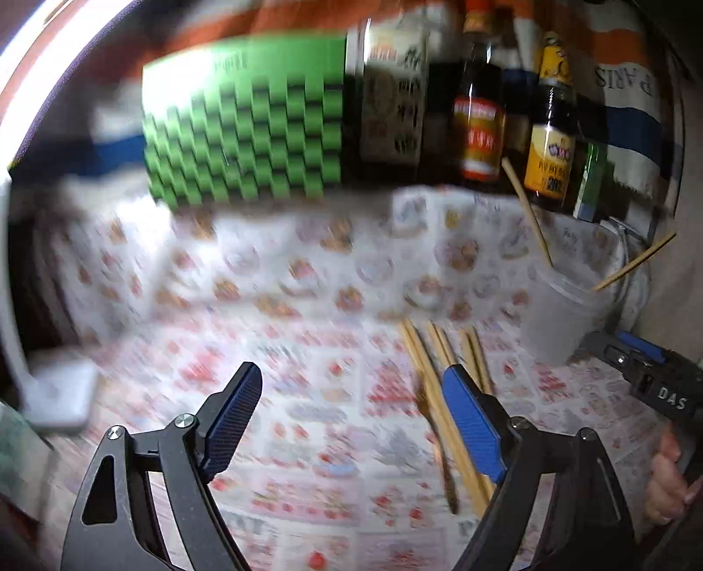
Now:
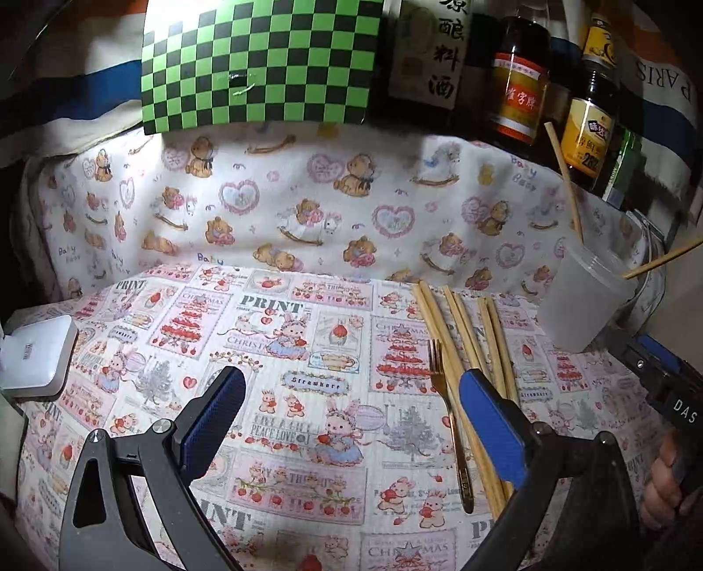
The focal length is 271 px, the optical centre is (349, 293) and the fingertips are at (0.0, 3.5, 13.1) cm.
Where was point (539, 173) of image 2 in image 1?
[503, 208]
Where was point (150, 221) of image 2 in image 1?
[163, 280]
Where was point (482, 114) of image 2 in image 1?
[447, 160]
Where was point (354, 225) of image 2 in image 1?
[342, 277]
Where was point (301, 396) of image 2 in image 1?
[305, 424]
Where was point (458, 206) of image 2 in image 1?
[430, 250]
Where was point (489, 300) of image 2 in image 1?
[470, 329]
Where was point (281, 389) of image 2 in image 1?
[288, 420]
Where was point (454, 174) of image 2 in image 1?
[423, 223]
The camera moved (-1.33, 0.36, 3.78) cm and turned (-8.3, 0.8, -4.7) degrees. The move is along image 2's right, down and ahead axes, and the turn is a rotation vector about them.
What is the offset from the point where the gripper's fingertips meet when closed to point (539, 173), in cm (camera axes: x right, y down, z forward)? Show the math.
In image 1: (503, 208)
Lens distortion: too large to triangulate
Depth by eye ≈ 18.5 cm
Right of the camera ≈ 17.5 cm
Down from the camera ≈ -11.0 cm
From the fingertips = (right, down, depth) − fingertips = (17.5, -11.0, 18.5) − (0.0, 3.5, 13.1) = (17.5, -14.5, 5.4) cm
Between the fingers? no
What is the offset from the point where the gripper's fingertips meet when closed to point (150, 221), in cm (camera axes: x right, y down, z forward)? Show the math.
In image 1: (163, 280)
Lens distortion: too large to triangulate
Depth by eye ≈ 21.2 cm
Right of the camera ≈ -20.1 cm
Down from the camera ≈ -7.2 cm
From the fingertips = (right, down, depth) − fingertips = (-20.1, -7.2, 21.2) − (0.0, 3.5, 13.1) = (-20.1, -10.7, 8.1) cm
Between the fingers? no
